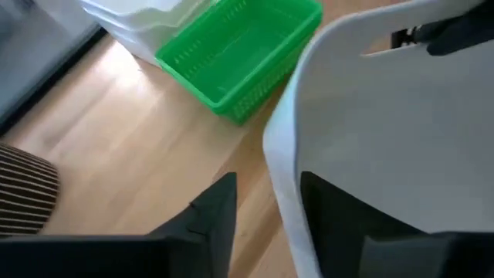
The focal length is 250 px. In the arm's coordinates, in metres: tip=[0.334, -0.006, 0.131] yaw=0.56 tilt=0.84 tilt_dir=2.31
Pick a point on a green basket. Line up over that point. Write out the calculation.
Green basket: pixel (230, 56)
Where the gripper would land: (291, 231)
Gap right in the image: about -0.064 m
Gap up in the image: about 0.225 m
Image right, in the arm's axes = (cos(yaw), sin(yaw)) = (cos(0.56), sin(0.56)) = (0.847, 0.531)
Image up, in the arm's axes = (-sin(yaw), cos(yaw)) = (-0.531, 0.847)
Move = gap right * image right + gap up * image up = -0.064 * (0.847, 0.531) + 0.225 * (-0.531, 0.847) = (-0.174, 0.157) m
New position = tip + move = (0.334, -0.006) + (-0.174, 0.157) = (0.160, 0.151) m
Length of the move = sqrt((-0.174)^2 + 0.157^2) = 0.234 m
Lined up before the move (within 0.02 m)? 0.234 >= 0.02, so no
